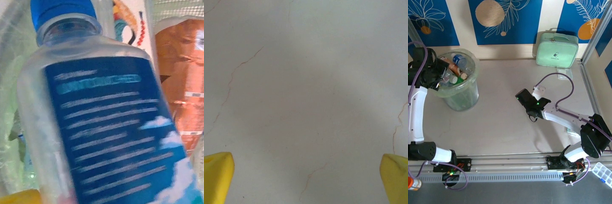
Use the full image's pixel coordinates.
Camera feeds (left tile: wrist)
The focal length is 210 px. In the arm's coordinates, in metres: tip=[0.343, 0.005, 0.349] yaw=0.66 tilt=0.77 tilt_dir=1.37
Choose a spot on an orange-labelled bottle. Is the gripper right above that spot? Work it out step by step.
Orange-labelled bottle: pixel (187, 71)
Spot straight below the gripper: (133, 200)
Offset right in the picture ~ 0.068 m
Offset up in the picture ~ 0.071 m
Picture right, in the arm's axes = (cos(yaw), sin(yaw)) = (cos(0.66), sin(0.66)) = (0.790, 0.613)
Picture up, in the arm's axes = (-sin(yaw), cos(yaw)) = (-0.613, 0.790)
Move = offset right * picture right + offset up * picture up = 0.068 * (0.790, 0.613) + 0.071 * (-0.613, 0.790) = (0.010, 0.098) m
Target = tip + move = (0.343, 0.005) + (0.010, 0.098) = (0.353, 0.103) m
Distance to move = sqrt(0.010**2 + 0.098**2) = 0.099 m
Lined up (within 0.02 m)? 0.099 >= 0.02, so no
